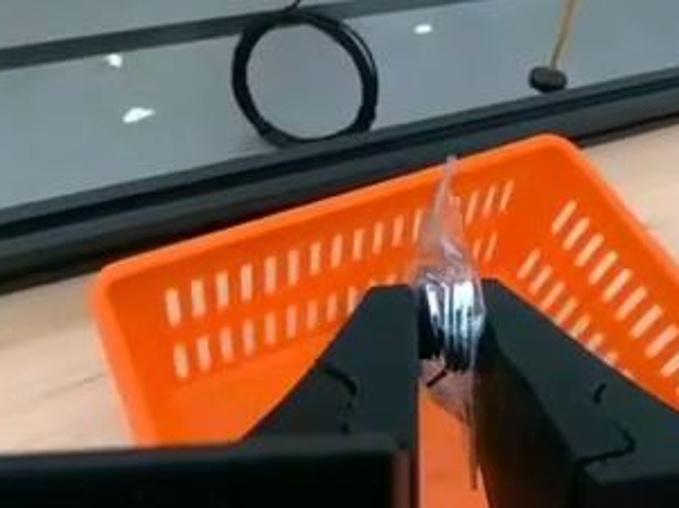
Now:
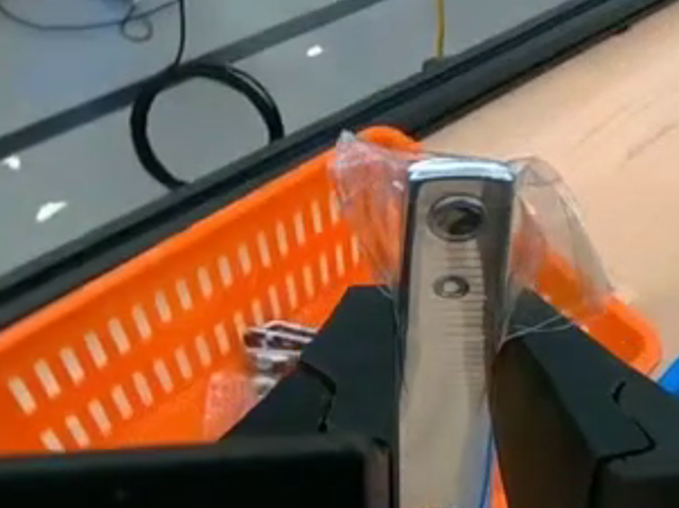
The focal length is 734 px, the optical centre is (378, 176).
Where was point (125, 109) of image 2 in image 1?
[231, 38]
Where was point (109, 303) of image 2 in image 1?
[275, 235]
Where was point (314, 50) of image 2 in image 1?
[423, 28]
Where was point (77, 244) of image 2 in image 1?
[235, 167]
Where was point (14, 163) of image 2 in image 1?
[116, 61]
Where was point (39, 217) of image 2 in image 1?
[126, 119]
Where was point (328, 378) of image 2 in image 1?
on the gripper
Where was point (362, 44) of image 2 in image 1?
[472, 33]
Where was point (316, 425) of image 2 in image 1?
on the gripper
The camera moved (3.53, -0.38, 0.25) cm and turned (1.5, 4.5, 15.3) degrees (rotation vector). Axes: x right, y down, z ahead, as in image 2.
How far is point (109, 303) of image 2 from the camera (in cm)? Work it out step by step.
Same point in image 1: (275, 235)
Lens distortion: small
Without the rotation = (275, 235) rotated by (-1.5, -4.5, -15.3) degrees = (238, 288)
Shift in x = 238 - 109 = 129 px
Pixels from centre = 238 - 378 = -140 px
Depth = (focal length × move right - pixels from centre × move ahead) / shift = (734 × 3.53 - (-140) × 0.25) / 129 = (2591.02 - (-35)) / 129 = 2626.02 / 129 = 20.4 cm
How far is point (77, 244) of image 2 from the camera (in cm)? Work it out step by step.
Same point in image 1: (235, 167)
Lens distortion: small
Without the rotation = (235, 167) rotated by (-1.5, -4.5, -15.3) degrees = (180, 233)
Shift in x = 180 - 77 = 103 px
Pixels from centre = 180 - 378 = -198 px
Depth = (focal length × move right - pixels from centre × move ahead) / shift = (734 × 3.53 - (-198) × 0.25) / 103 = (2591.02 - (-49.5)) / 103 = 2640.52 / 103 = 25.6 cm
